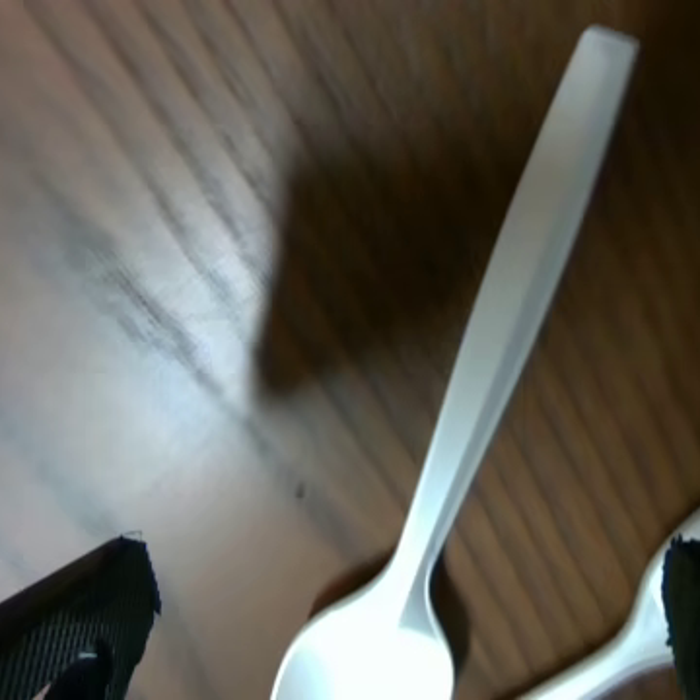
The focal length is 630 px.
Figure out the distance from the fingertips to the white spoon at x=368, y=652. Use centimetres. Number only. 5.7
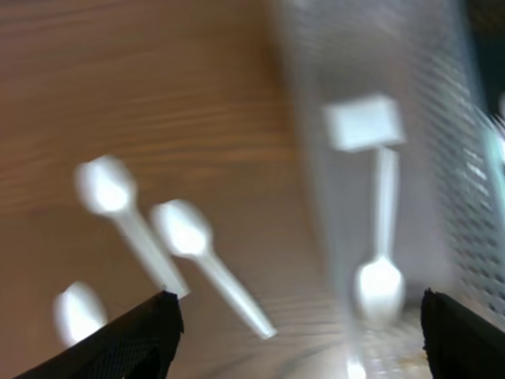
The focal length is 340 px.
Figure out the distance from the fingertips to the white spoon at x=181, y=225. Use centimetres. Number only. 27.2
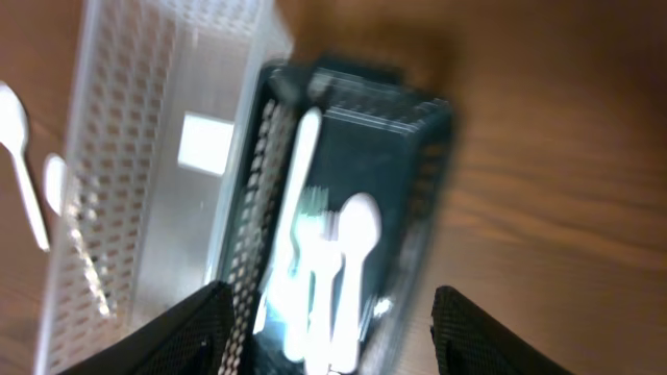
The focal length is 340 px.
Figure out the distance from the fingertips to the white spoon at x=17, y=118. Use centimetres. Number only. 41.1
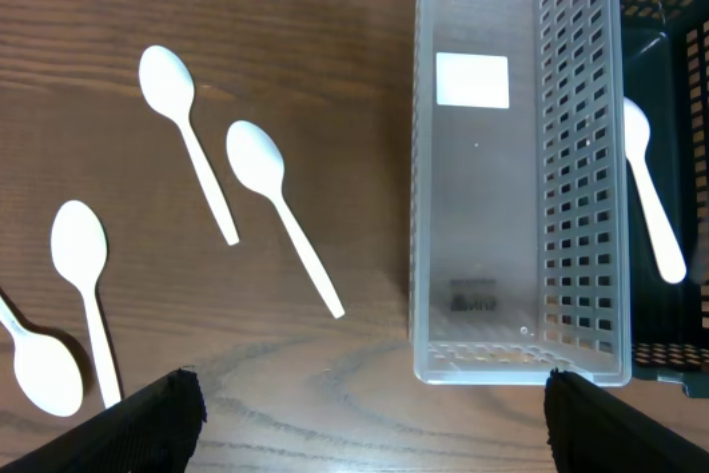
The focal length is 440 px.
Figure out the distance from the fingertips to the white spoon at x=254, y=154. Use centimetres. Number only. 27.1
